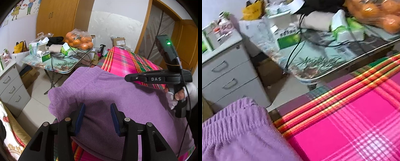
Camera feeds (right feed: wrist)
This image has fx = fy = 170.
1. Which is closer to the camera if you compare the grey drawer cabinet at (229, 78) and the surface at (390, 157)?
The surface at (390, 157) sits closer.
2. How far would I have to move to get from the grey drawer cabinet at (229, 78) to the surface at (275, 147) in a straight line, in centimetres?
About 97.2 centimetres, straight-line.
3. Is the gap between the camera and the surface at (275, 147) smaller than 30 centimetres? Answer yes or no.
Yes
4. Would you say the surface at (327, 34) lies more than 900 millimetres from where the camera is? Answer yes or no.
No
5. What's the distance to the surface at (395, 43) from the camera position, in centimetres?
54.0 centimetres.
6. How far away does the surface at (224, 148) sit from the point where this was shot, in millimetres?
I'd estimate 148 millimetres.
